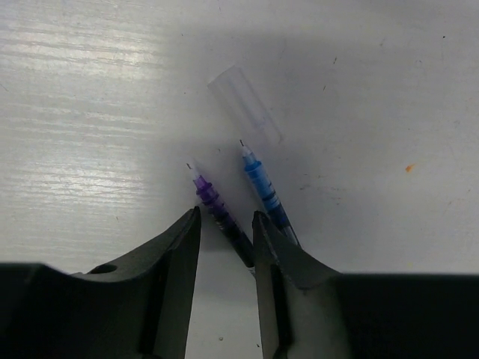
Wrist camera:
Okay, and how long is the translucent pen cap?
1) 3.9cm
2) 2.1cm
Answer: 1)
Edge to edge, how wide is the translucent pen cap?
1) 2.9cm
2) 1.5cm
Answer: 2)
